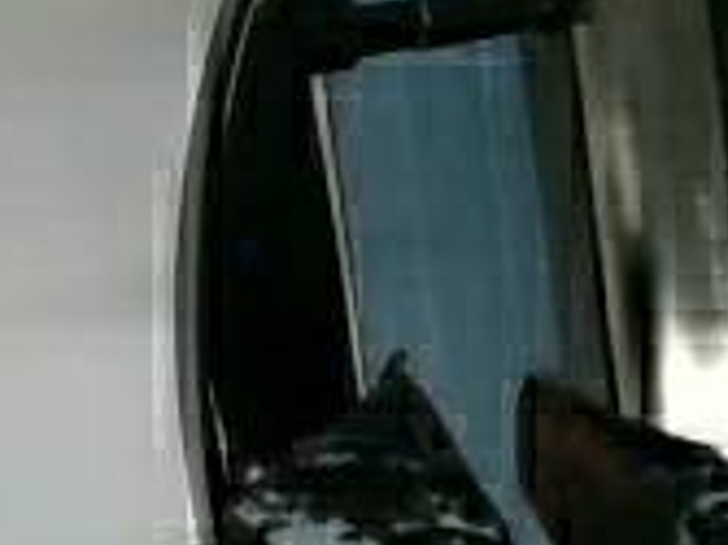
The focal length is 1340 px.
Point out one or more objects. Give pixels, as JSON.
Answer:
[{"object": "dark bar handle", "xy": [255, 250]}]

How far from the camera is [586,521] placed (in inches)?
6.41

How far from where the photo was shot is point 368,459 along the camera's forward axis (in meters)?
0.142

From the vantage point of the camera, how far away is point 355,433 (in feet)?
0.503

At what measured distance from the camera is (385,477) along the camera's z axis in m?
0.136

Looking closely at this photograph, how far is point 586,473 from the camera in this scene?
6.47 inches
